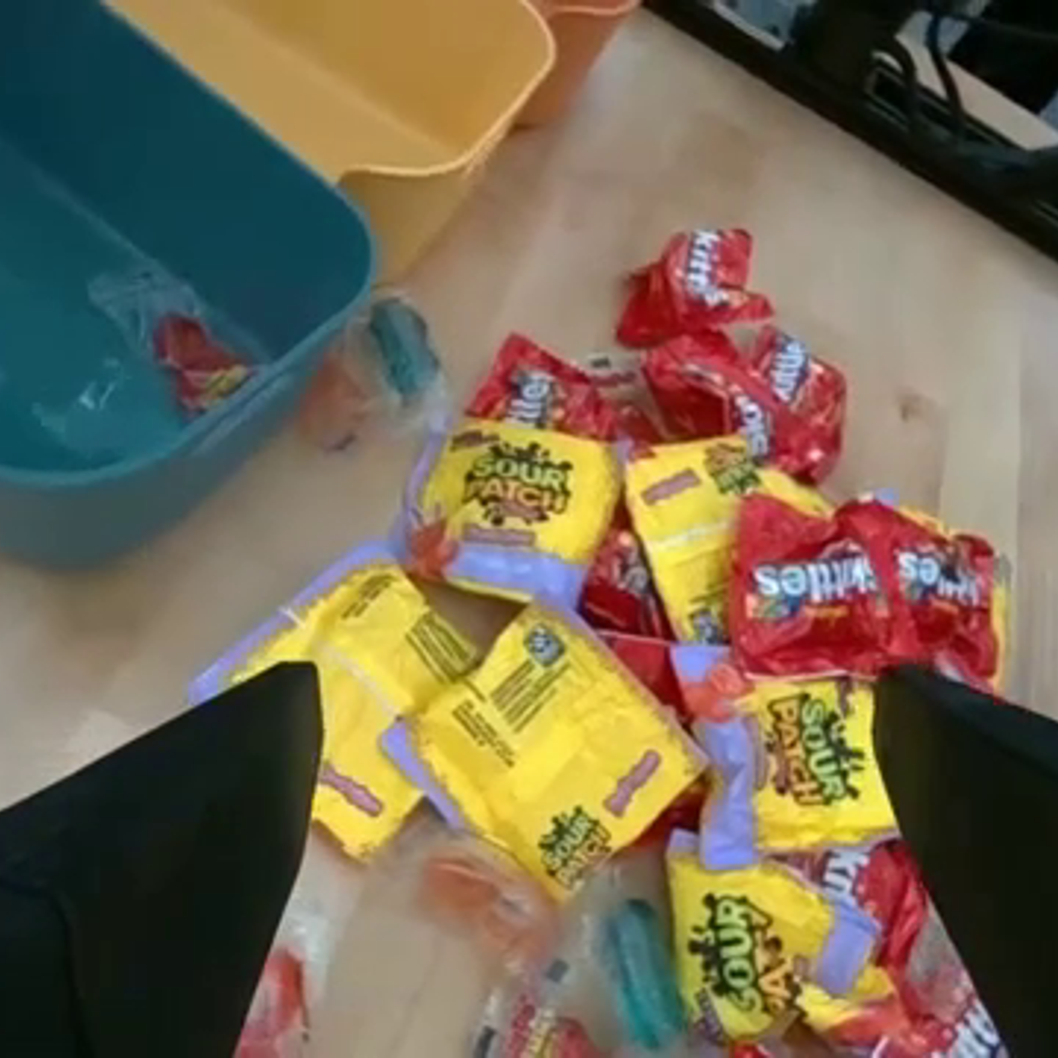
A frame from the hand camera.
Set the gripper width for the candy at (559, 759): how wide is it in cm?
7.0 cm
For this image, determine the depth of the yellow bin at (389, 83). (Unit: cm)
43.6 cm
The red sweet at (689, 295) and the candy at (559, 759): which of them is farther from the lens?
the red sweet
